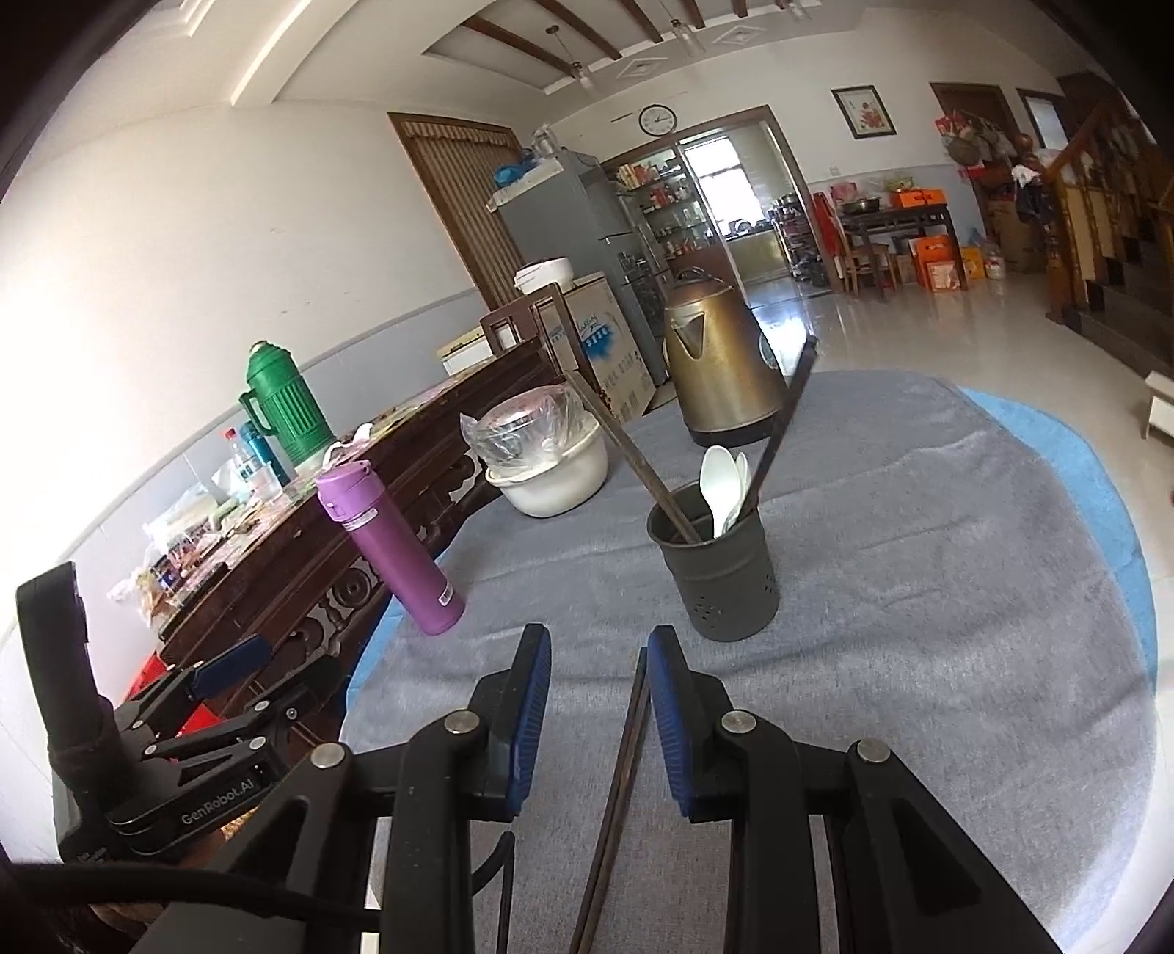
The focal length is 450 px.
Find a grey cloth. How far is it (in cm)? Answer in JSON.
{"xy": [952, 617], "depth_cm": 23.4}
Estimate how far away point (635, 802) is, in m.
0.24
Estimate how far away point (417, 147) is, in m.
1.95
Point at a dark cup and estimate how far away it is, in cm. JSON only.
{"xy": [723, 577], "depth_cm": 28.8}
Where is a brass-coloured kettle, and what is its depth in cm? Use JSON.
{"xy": [723, 365], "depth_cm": 51.9}
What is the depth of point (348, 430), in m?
1.60
